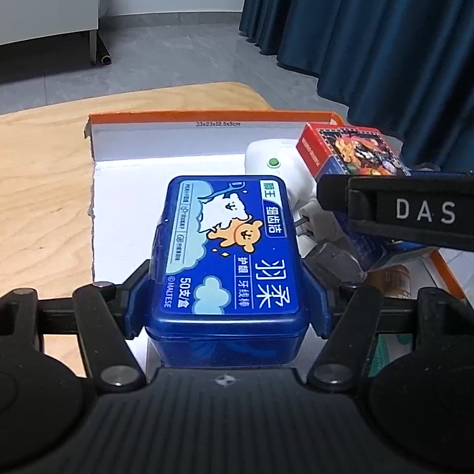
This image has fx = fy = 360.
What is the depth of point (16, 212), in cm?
24.3
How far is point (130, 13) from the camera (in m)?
1.523
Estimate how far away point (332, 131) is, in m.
0.236
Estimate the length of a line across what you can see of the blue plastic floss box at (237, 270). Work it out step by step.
Real size ≈ 5.8 cm
Edges: (150, 272), (301, 270)
Apparent size = √((301 − 150)² + (272 − 270)²) = 151 px
